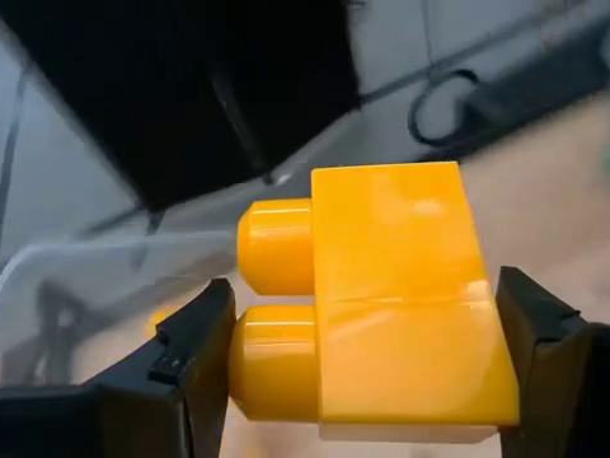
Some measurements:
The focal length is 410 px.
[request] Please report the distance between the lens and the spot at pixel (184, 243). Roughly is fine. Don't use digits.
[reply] thirty-two centimetres
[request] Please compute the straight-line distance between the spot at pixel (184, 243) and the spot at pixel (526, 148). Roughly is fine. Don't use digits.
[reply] thirty-eight centimetres
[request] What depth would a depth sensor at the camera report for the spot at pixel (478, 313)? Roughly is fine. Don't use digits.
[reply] nine centimetres
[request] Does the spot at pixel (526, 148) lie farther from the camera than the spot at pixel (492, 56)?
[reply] no
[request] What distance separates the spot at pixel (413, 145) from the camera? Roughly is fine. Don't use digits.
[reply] one hundred sixty-three centimetres
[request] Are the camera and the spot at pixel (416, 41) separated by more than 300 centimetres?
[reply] no
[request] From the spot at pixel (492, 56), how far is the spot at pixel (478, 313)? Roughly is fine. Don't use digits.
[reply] two hundred three centimetres
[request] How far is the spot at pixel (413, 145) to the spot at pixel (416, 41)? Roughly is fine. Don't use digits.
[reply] sixty-eight centimetres
